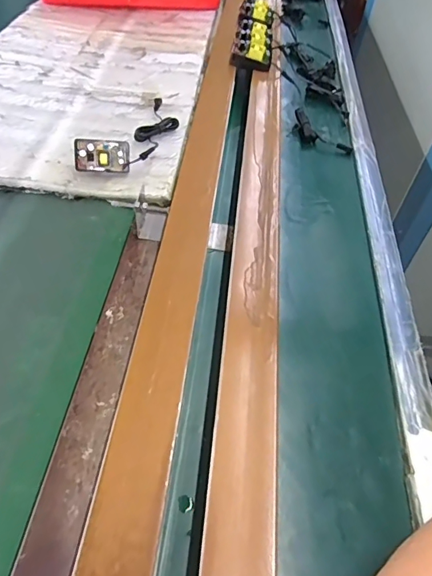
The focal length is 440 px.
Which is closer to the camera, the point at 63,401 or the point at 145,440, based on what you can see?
the point at 145,440

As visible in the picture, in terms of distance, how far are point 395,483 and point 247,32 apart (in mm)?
780

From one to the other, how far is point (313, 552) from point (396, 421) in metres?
0.142

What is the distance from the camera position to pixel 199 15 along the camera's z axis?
1061 mm

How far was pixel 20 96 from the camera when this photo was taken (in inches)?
28.62

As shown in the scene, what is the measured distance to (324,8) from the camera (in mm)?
1221

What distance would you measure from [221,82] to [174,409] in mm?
629

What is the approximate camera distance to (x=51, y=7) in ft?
3.272

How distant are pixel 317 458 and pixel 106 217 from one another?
38.4 centimetres

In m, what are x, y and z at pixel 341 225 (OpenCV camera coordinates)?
(0.176, -0.087, 0.619)

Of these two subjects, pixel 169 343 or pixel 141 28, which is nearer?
pixel 169 343

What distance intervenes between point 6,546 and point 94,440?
9.5 centimetres

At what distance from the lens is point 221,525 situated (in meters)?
0.303

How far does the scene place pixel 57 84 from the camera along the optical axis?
2.543 feet

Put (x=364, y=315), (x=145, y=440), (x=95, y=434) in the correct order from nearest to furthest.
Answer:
1. (x=145, y=440)
2. (x=95, y=434)
3. (x=364, y=315)

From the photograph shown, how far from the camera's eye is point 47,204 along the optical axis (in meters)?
0.591

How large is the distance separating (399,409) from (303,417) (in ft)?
0.299

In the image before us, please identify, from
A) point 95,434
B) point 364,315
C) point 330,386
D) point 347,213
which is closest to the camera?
point 95,434

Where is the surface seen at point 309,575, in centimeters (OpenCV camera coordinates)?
(6.9, 21.4, 33.1)

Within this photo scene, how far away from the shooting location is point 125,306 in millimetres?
479

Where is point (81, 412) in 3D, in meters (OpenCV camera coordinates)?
(-0.120, 0.111, 0.397)

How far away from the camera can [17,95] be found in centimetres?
72.6

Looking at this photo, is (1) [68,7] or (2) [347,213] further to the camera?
(1) [68,7]
